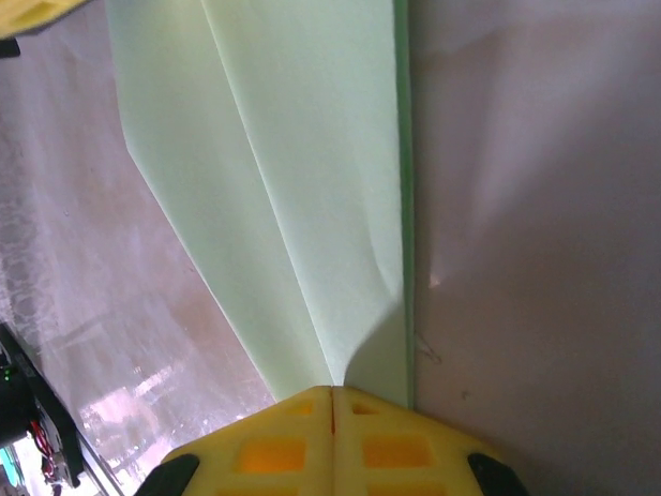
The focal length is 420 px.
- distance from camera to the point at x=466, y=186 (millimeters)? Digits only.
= 62
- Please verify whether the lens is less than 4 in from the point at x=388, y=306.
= yes
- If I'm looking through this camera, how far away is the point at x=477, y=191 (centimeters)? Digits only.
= 6.1
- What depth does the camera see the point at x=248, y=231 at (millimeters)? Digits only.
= 100
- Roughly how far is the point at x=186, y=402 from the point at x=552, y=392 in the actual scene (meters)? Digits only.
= 0.130
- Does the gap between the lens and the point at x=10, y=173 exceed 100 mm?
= yes
